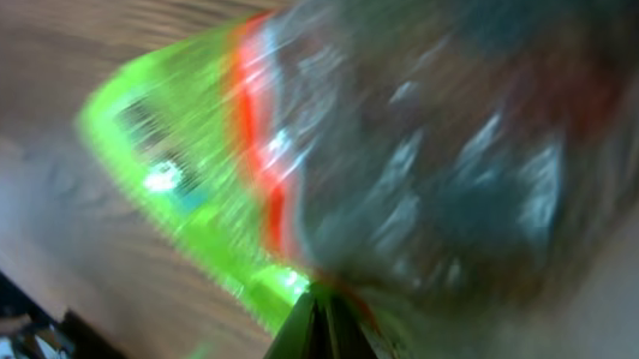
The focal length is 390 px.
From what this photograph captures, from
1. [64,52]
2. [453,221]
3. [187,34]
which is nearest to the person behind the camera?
[453,221]

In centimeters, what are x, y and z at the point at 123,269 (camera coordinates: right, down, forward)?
(-13.5, 6.2, 26.7)

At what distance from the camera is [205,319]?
8.89 inches

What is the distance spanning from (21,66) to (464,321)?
0.271 meters

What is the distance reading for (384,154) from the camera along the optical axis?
0.116 metres

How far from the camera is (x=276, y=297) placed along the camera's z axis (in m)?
0.143

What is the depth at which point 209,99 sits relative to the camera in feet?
0.456

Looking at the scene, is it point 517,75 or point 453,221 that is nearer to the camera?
point 517,75

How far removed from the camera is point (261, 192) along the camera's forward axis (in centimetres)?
14.0

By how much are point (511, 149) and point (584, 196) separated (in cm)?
2.0

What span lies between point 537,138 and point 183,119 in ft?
0.386

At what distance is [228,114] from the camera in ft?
0.450

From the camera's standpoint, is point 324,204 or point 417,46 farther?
point 324,204

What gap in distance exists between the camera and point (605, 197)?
9.3 centimetres

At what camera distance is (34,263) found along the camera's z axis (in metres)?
0.398

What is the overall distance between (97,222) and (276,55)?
202 millimetres

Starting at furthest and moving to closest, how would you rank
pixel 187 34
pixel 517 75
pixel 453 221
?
pixel 187 34, pixel 453 221, pixel 517 75

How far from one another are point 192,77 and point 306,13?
5.1 centimetres

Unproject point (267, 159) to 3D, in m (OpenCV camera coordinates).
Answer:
(-0.018, -0.007, 0.135)

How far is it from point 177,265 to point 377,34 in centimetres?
17.2

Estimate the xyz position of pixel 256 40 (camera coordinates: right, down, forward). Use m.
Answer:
(-0.020, -0.045, 0.123)

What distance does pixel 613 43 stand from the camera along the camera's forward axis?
8.3 cm

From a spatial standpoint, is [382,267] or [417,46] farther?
[382,267]
